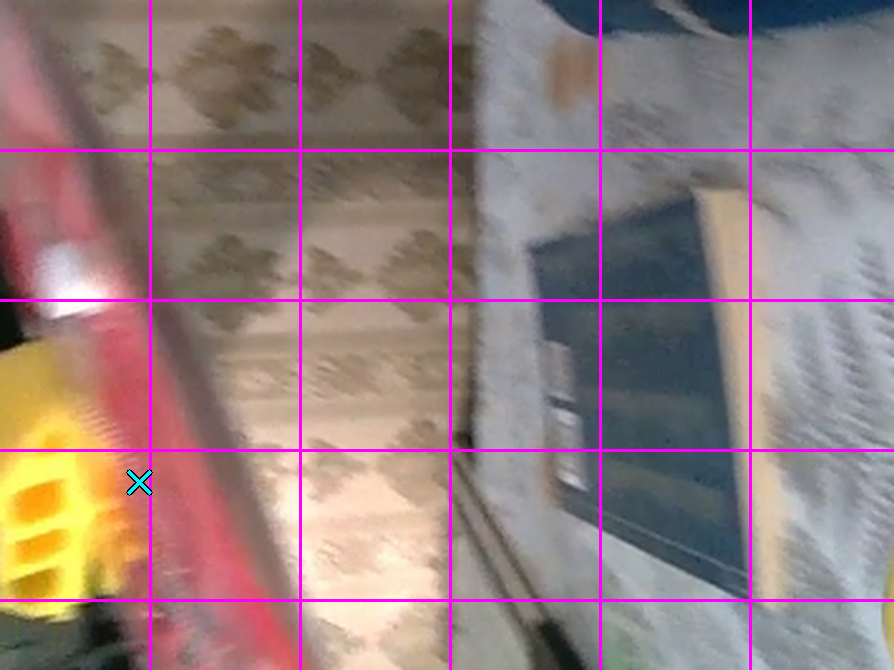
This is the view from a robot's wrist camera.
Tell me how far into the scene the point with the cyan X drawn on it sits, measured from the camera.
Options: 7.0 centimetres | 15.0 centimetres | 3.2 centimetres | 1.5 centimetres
15.0 centimetres
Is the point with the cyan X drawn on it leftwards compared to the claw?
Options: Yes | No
Yes
